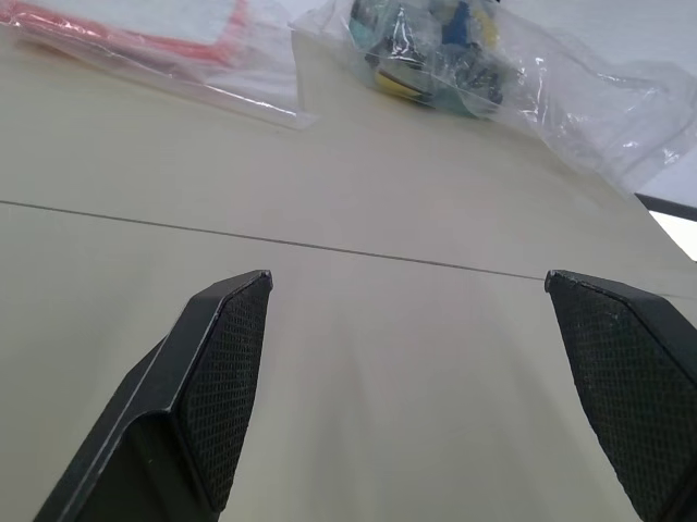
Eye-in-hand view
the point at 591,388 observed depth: 0.081 metres
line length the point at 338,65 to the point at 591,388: 0.505 metres
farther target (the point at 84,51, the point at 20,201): the point at 84,51
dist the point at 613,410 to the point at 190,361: 0.071 metres
